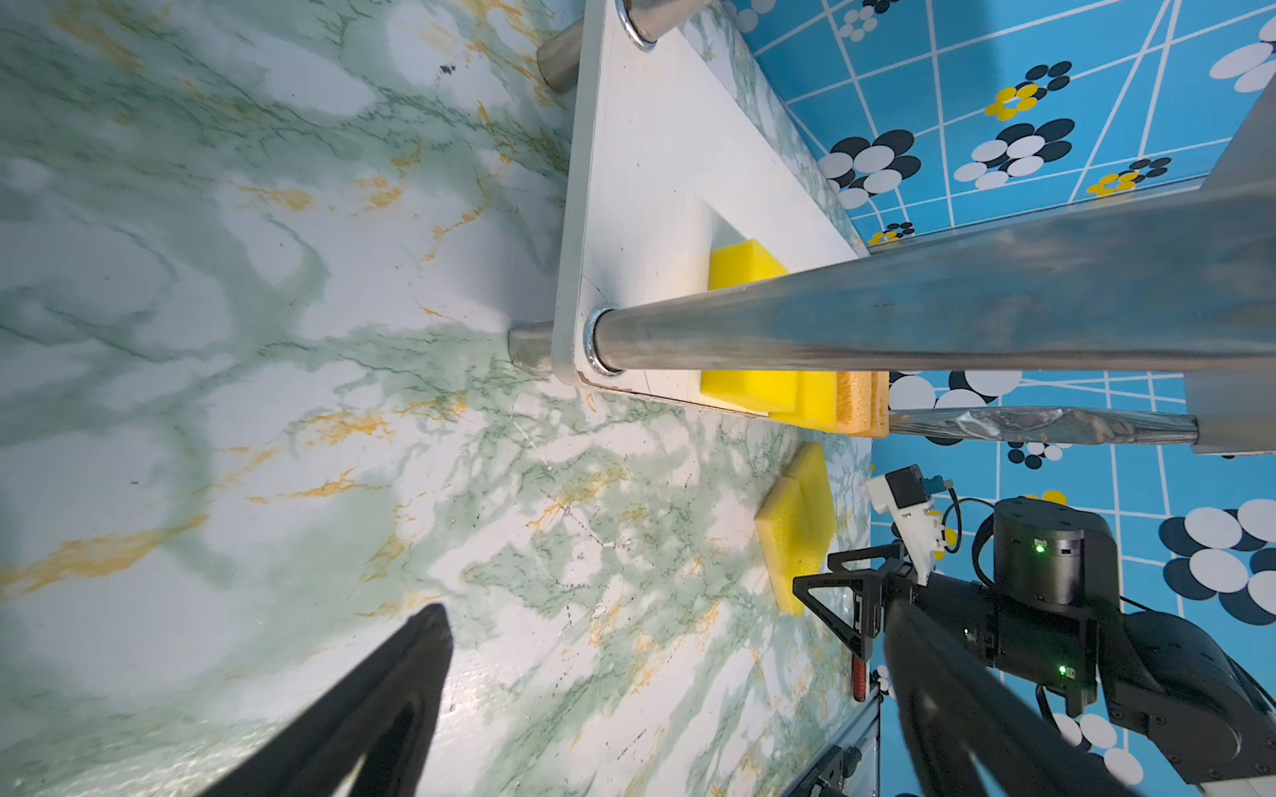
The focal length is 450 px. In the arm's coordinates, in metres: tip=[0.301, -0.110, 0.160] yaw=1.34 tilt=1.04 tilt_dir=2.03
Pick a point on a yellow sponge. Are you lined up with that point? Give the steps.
Yellow sponge: pixel (764, 391)
Going straight down, the gripper lands at: (374, 531)
Gap right in the image ≈ 0.164 m
Gap up in the image ≈ 0.058 m
Image right, in the arm's axes = (cos(yaw), sin(yaw)) = (cos(1.34), sin(1.34)) = (0.229, 0.973)
Image up, in the arm's axes = (-sin(yaw), cos(yaw)) = (-0.973, 0.229)
Move = gap right × image right + gap up × image up = 0.164 × (0.229, 0.973) + 0.058 × (-0.973, 0.229) = (-0.019, 0.173) m
Goal = tip + move = (0.301, -0.110) + (-0.019, 0.173) = (0.282, 0.063) m
Distance to move = √((-0.019)² + 0.173²) = 0.174 m
Lined up (within 0.02 m)? 0.174 ≥ 0.02, so no
